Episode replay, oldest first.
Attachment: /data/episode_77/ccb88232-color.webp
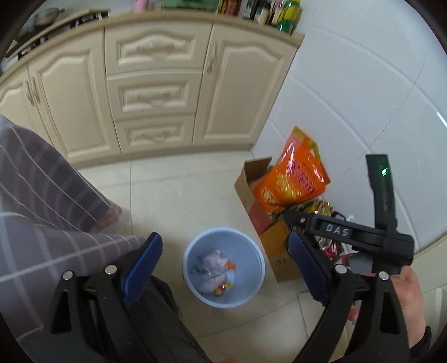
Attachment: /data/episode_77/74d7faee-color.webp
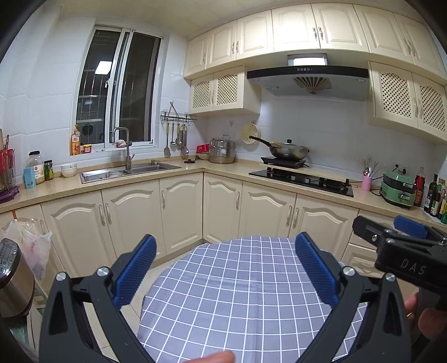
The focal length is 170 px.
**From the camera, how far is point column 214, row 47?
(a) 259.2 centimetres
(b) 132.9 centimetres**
(b)

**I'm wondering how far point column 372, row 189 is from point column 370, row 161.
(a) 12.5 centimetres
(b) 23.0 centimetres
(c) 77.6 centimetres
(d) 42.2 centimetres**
(b)

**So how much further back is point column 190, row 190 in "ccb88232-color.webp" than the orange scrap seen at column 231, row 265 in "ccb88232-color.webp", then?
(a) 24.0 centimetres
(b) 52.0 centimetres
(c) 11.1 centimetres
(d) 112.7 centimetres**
(a)

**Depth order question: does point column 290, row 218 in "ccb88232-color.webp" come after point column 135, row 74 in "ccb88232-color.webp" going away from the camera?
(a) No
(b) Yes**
(a)

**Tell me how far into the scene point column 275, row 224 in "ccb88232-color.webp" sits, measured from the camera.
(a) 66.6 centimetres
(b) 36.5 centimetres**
(a)

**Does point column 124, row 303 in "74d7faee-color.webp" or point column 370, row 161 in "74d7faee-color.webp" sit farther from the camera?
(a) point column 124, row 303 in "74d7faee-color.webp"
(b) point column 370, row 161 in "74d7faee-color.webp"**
(b)

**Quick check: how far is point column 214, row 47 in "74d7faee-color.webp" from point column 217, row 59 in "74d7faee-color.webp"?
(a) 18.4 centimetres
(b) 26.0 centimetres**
(a)

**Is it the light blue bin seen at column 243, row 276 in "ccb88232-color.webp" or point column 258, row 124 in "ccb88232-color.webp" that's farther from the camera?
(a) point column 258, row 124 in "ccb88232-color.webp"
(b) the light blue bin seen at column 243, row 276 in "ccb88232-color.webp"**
(a)

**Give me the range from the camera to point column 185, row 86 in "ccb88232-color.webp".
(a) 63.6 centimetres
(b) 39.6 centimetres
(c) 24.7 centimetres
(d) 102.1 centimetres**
(a)

